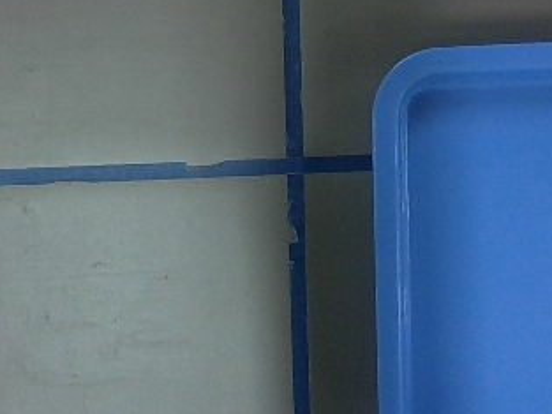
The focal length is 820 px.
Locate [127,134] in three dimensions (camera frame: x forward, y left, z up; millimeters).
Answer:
(474, 87, 42)

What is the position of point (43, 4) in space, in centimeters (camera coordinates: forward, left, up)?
(45.6, 13.3, 11.6)

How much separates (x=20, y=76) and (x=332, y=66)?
0.18m

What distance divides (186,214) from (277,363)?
10.8 cm

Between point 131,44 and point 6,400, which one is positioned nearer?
point 131,44

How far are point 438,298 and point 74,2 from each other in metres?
0.28

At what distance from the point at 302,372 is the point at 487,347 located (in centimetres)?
11.3

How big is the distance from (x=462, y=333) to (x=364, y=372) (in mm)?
64

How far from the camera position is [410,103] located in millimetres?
478

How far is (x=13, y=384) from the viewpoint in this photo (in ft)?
1.64

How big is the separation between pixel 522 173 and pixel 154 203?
0.715 ft

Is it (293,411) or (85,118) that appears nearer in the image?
(85,118)

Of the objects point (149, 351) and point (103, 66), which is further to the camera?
point (149, 351)

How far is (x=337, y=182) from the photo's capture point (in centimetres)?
48.6

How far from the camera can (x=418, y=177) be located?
487 mm

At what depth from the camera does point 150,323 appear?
0.50m

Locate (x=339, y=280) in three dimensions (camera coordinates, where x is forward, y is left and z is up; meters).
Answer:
(0.498, -0.038, -0.044)

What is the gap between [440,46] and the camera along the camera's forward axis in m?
0.47

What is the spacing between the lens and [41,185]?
477mm

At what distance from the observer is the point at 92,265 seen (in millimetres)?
488

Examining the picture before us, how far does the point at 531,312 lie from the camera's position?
0.51 meters
